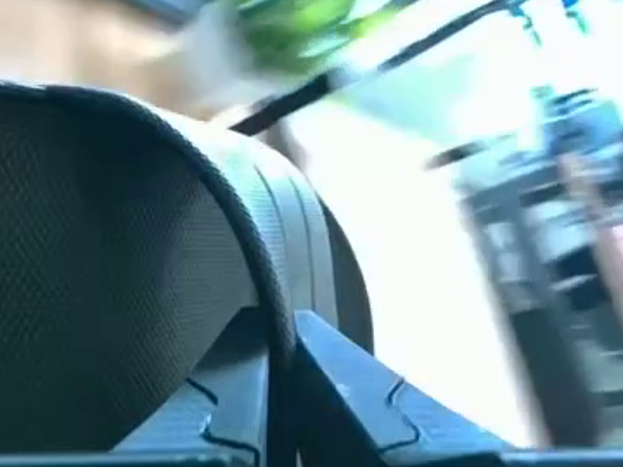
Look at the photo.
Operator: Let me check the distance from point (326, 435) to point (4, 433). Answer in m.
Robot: 0.082 m
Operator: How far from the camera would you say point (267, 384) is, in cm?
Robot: 7.5 cm
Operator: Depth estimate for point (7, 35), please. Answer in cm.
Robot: 32.0 cm
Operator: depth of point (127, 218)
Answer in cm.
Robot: 12.4 cm
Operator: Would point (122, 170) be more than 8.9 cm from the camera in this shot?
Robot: yes
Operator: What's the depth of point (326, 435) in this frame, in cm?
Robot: 7.9 cm
